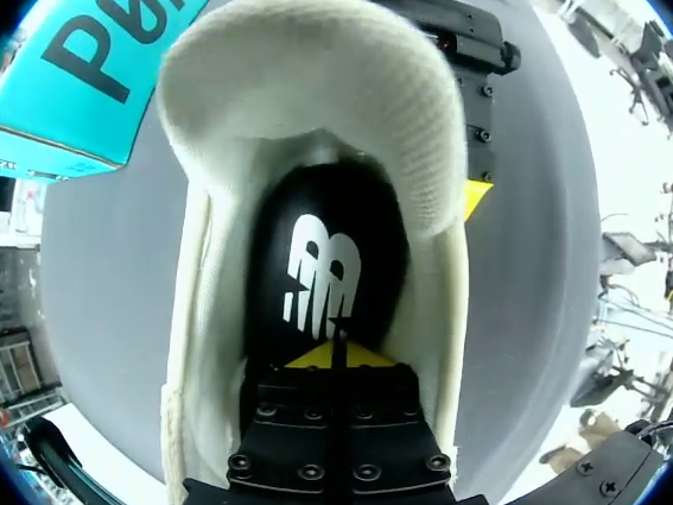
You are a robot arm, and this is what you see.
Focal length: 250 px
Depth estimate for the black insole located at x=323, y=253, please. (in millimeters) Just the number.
97
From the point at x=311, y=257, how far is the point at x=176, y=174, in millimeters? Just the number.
127
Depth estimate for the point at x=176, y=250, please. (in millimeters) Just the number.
145
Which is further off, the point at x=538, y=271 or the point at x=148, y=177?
point at x=148, y=177
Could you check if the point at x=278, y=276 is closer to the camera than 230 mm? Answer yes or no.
Yes.
